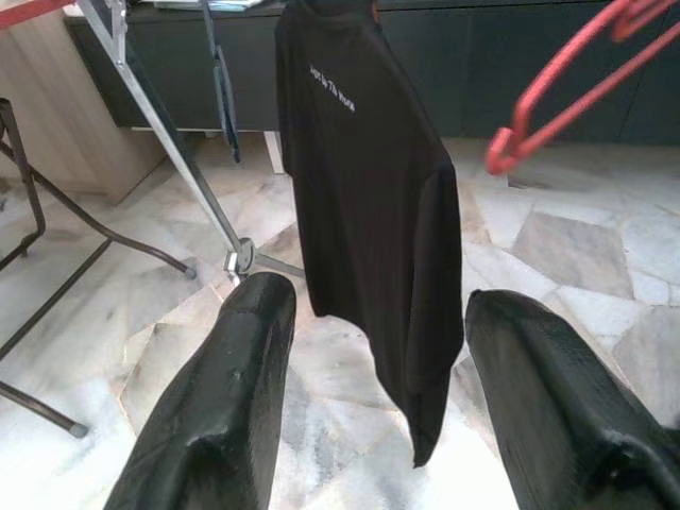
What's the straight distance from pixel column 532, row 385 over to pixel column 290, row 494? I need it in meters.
approx. 0.83 m
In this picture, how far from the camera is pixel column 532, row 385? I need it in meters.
approx. 0.07 m
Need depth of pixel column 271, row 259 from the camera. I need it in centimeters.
approx. 94 cm
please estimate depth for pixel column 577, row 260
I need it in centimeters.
approx. 108 cm
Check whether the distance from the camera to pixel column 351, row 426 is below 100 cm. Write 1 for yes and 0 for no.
1
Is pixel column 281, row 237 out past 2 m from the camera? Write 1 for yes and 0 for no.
0
